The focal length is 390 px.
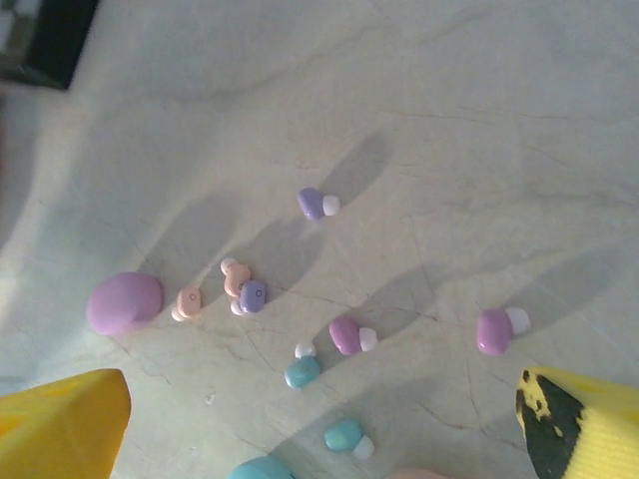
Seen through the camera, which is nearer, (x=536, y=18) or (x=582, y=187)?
(x=582, y=187)

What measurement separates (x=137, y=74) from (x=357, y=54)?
21.9 cm

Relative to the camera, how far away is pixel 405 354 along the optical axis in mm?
212

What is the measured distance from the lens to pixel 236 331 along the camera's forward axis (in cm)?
26.3

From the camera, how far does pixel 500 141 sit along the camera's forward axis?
0.682 ft

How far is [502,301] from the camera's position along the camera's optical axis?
0.20 meters

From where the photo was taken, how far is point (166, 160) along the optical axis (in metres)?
0.32

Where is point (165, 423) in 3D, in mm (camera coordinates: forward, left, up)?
(278, 107, -130)

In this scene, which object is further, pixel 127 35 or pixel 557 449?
pixel 127 35

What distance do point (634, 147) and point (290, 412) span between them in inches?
8.96

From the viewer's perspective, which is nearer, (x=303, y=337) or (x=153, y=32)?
(x=303, y=337)

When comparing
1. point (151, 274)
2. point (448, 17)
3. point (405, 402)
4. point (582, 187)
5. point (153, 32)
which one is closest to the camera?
point (582, 187)

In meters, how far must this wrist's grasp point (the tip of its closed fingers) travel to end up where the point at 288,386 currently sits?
0.16

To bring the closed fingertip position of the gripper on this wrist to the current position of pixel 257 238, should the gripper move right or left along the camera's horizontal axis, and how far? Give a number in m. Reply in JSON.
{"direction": "left", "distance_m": 0.041}

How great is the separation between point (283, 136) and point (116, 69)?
21.7 cm

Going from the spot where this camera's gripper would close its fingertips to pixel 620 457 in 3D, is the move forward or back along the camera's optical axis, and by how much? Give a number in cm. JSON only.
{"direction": "back", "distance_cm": 3.0}

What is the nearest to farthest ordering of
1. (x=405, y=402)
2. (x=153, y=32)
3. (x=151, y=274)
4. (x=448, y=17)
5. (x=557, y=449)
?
(x=557, y=449) → (x=405, y=402) → (x=448, y=17) → (x=151, y=274) → (x=153, y=32)

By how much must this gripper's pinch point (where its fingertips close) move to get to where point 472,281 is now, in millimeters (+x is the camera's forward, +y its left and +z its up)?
(110, -80, 14)

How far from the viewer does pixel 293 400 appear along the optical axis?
23.7 centimetres

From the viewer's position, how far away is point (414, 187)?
0.738ft

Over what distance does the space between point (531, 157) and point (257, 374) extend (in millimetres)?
203

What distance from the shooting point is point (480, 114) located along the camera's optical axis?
0.21 meters

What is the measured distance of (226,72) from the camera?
1.008 ft

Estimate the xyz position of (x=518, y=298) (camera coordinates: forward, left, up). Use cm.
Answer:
(19.2, -10.1, -2.9)

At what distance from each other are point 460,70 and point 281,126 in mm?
120

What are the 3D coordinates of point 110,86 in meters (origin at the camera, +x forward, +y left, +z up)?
(0.373, 0.196, 0.148)

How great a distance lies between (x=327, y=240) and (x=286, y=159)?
0.219 ft
